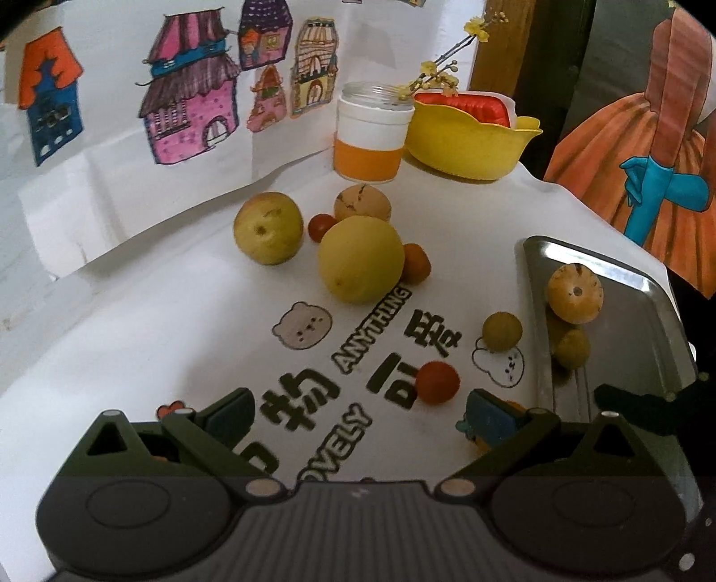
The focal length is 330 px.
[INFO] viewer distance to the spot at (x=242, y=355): 0.188 m
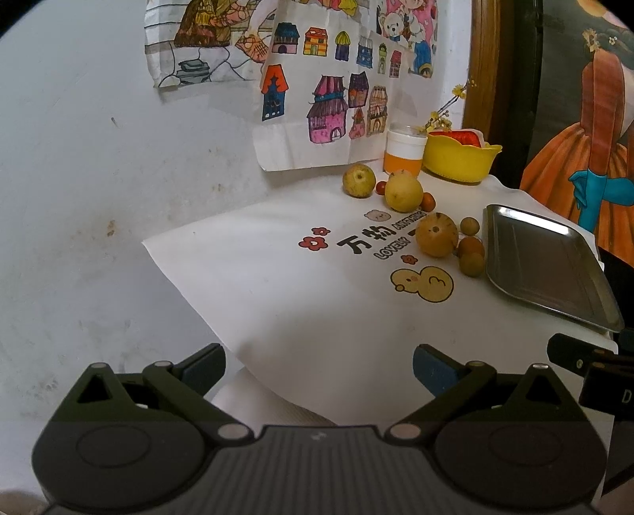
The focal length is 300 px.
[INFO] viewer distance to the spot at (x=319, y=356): 0.200 m
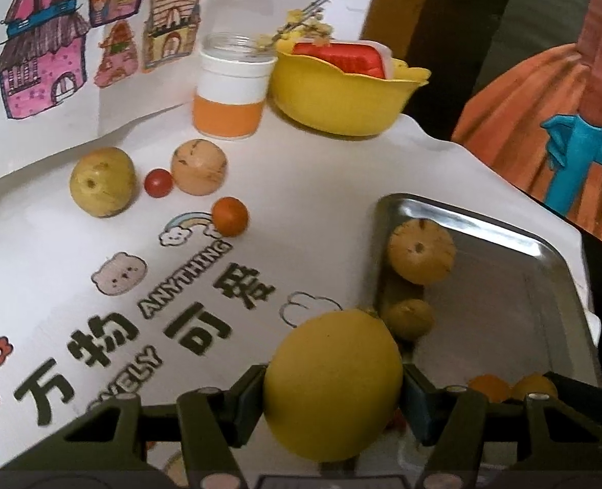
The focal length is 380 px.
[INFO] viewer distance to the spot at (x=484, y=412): 0.078 m
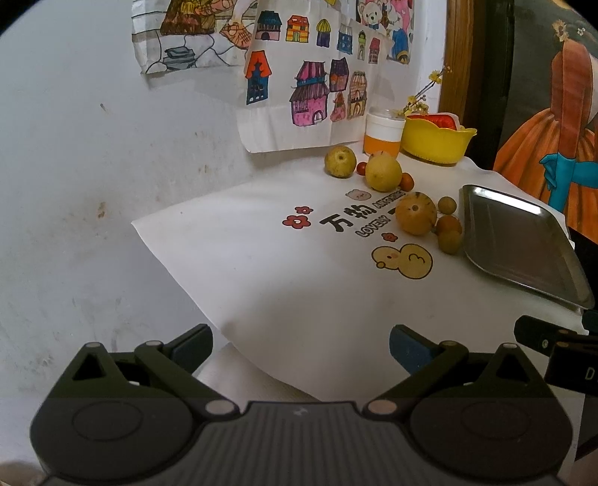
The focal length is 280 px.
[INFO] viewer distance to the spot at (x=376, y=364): 0.173 m
